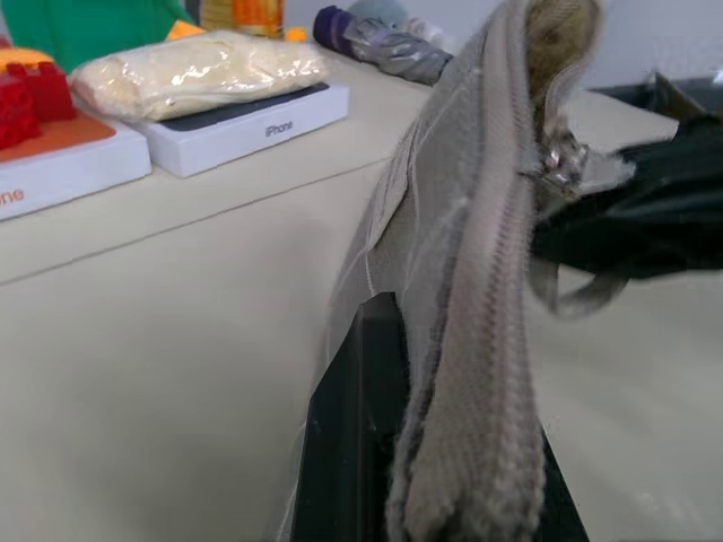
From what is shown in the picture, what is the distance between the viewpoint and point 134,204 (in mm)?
264

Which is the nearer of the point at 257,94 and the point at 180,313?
the point at 180,313

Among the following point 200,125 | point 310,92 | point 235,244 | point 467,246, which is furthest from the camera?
point 310,92

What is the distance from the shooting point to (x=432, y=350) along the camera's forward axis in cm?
6.1

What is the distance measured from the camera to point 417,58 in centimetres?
51.3

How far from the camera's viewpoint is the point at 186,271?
22.2 cm

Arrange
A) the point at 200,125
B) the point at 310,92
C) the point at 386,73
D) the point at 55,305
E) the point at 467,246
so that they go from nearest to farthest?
the point at 467,246 < the point at 55,305 < the point at 200,125 < the point at 310,92 < the point at 386,73

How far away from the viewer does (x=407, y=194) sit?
0.094 m

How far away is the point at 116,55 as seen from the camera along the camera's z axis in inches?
11.04

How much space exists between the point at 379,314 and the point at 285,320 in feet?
0.431

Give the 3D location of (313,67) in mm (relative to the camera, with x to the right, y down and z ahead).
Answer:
(-39, -169, 365)

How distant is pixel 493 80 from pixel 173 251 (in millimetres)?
202

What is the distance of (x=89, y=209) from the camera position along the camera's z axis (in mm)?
256

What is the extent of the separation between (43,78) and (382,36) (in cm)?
38.6

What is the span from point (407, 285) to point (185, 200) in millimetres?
235

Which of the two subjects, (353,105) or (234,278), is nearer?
(234,278)

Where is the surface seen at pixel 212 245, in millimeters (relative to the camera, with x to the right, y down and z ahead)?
(-80, -15, 242)

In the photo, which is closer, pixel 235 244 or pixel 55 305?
pixel 55 305

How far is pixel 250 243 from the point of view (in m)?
0.247

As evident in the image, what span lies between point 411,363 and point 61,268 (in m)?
0.215

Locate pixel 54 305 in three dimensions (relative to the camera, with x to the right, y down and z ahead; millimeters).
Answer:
(-135, 15, 195)

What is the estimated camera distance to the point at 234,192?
0.946ft
